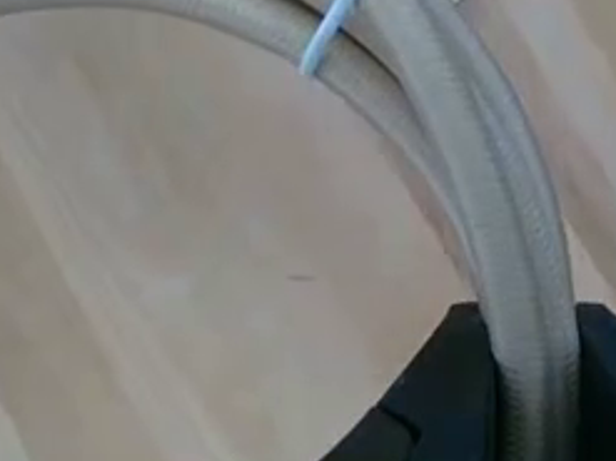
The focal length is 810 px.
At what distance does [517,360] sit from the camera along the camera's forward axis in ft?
0.27

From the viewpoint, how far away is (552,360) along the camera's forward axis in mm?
82

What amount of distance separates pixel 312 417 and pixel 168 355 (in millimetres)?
64

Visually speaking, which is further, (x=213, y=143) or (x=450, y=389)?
(x=213, y=143)

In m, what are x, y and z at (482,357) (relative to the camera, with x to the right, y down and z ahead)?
(0.019, 0.014, 0.087)

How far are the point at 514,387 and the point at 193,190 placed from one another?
0.884 feet

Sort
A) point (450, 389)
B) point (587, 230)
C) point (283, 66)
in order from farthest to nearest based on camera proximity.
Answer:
1. point (283, 66)
2. point (587, 230)
3. point (450, 389)

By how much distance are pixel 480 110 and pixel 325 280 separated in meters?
0.25

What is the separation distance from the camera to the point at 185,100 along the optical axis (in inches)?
13.58

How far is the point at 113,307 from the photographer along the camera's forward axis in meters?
0.35

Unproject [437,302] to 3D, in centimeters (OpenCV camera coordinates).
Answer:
(5.1, 2.8, 31.5)

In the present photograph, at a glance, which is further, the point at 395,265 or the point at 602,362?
the point at 395,265

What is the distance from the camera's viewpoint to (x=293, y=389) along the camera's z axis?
12.88 inches

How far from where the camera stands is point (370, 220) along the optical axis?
323mm

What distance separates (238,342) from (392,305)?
6.4 centimetres

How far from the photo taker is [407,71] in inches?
3.28

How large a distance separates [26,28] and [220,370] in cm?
16.7

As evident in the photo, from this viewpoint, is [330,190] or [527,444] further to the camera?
[330,190]

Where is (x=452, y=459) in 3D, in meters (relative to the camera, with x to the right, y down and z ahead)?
(0.012, 0.018, 0.065)

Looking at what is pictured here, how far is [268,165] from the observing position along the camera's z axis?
33.5cm

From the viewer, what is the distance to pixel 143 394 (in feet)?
1.12

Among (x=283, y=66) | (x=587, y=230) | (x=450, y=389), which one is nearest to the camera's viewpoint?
(x=450, y=389)

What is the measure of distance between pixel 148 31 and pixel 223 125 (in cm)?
5.3
